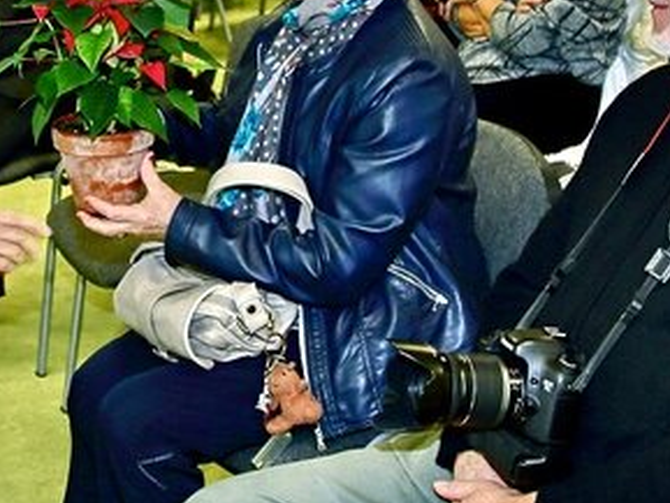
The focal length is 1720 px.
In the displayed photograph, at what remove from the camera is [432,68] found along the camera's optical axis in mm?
2325

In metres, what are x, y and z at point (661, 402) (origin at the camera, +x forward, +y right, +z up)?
(1.86, 0.36, -0.17)

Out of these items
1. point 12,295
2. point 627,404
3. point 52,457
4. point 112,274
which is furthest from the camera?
point 12,295

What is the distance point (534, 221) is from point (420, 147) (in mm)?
191

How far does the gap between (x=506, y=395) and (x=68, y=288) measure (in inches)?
108

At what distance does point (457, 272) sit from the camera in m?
2.39

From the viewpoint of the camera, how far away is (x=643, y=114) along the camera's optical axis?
2.12 metres

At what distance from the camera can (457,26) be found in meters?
3.79

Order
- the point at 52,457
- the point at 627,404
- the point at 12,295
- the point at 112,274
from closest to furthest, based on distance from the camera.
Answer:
the point at 627,404 < the point at 112,274 < the point at 52,457 < the point at 12,295

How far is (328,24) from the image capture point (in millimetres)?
2442

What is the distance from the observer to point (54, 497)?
3.35 m

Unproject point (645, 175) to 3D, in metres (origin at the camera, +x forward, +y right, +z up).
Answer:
(2.03, 0.37, 0.09)

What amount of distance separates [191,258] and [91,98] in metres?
0.25

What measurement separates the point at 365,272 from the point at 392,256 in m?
0.05

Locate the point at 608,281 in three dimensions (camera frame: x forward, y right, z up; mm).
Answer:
(1970, 317, -35)

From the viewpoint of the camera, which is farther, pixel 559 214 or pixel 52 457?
pixel 52 457

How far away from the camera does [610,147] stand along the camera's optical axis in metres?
2.13

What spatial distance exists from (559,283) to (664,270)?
0.72ft

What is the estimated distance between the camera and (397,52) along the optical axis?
2333 millimetres

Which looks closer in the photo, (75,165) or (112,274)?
(75,165)

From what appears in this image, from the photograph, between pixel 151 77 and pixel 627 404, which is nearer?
pixel 627 404

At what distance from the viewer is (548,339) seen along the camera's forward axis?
1.94m

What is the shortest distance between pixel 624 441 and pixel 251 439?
694 millimetres
